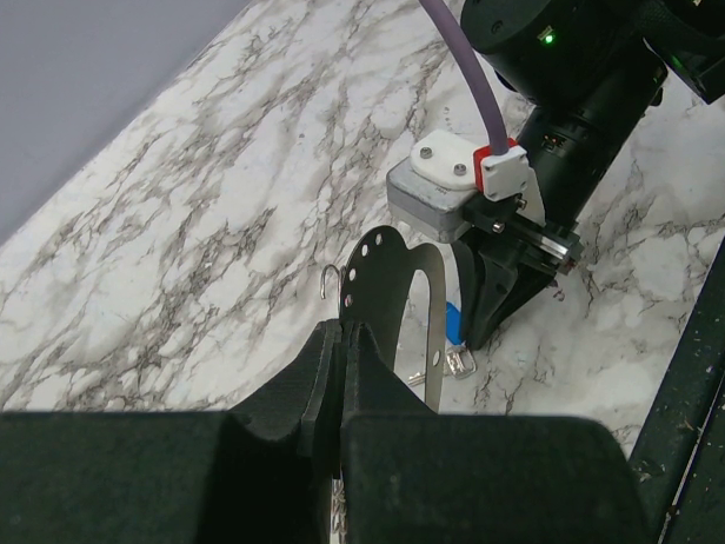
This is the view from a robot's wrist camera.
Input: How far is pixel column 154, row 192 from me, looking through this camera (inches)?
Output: I'd say 22.1 in.
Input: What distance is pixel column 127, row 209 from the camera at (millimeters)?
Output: Close to 560 mm.
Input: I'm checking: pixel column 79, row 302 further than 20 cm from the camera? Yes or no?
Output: yes
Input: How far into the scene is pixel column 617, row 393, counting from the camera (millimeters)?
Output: It's 311 mm away.
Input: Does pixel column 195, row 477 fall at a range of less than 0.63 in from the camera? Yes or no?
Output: no
